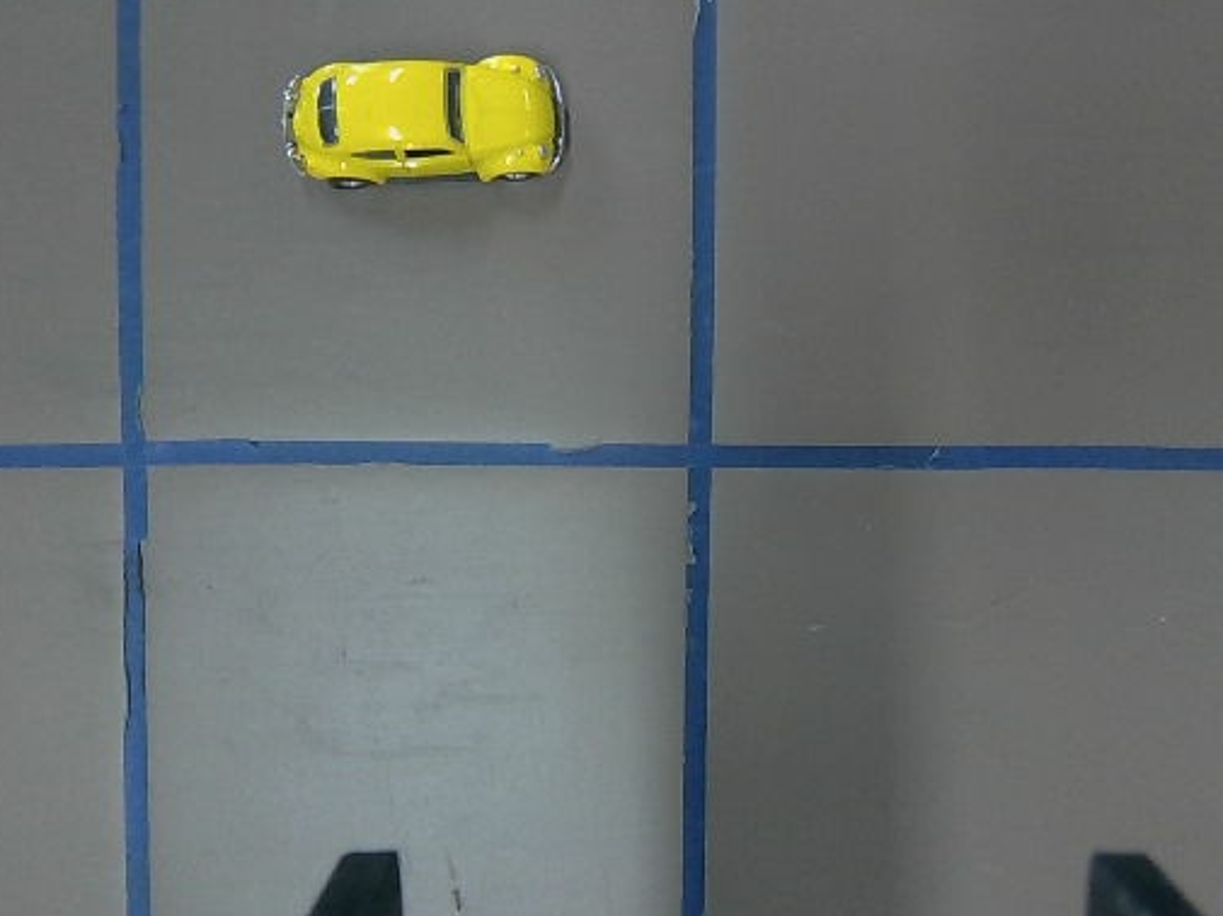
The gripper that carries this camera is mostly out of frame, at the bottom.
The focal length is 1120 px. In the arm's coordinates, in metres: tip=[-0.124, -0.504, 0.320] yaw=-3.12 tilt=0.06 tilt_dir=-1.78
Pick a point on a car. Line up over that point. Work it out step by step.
Car: pixel (364, 122)
Going straight down, the gripper lands at: (667, 577)
Error right in the picture ~ -0.117 m
Error up in the picture ~ 0.187 m
Picture right, in the arm's axes = (cos(yaw), sin(yaw)) = (cos(-3.12), sin(-3.12)) = (-1.000, -0.022)
Picture up, in the arm's axes = (-sin(yaw), cos(yaw)) = (0.022, -1.000)
Move = error right * picture right + error up * picture up = -0.117 * (-1.000, -0.022) + 0.187 * (0.022, -1.000) = (0.121, -0.184) m
New position = tip + move = (-0.124, -0.504) + (0.121, -0.184) = (-0.003, -0.688) m
Distance to move = sqrt(0.121**2 + (-0.184)**2) = 0.220 m
Lined up already (within 0.02 m)? 0.220 >= 0.02, so no
